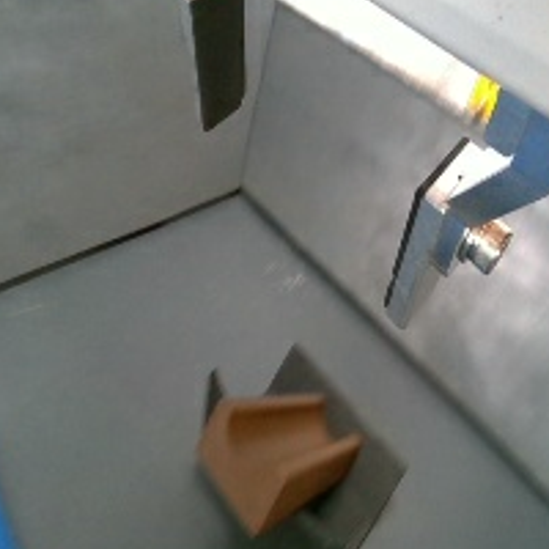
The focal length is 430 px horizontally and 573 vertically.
Q: Say the depth of the point at 50,300. A rough figure will do.
A: The depth is 397 millimeters.
Q: What distance is the point at 146,363 from the camera at? A rough figure will do.
A: Depth: 379 millimeters.
Q: What distance separates the point at 506,80 from the camera? A rough figure will do.
A: Somewhere near 69 millimeters.
Q: If you stretched a string from the point at 177,377 straight to the point at 333,465, how long would it be? A rough figure will do.
A: Roughly 157 millimeters in a straight line.
